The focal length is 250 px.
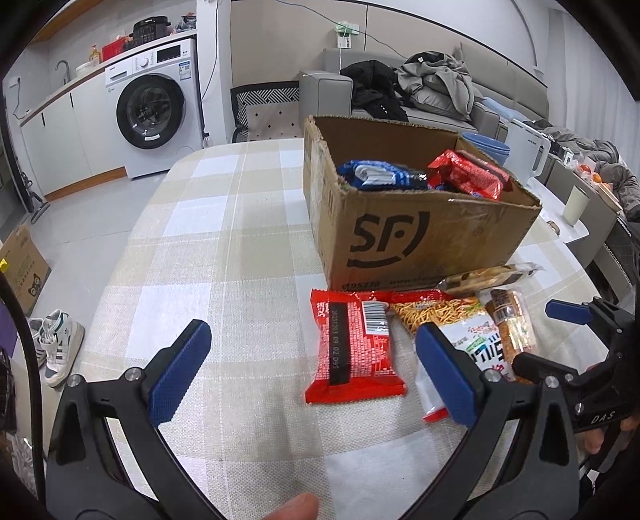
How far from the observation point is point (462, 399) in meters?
0.062

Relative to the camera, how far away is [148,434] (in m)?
0.039
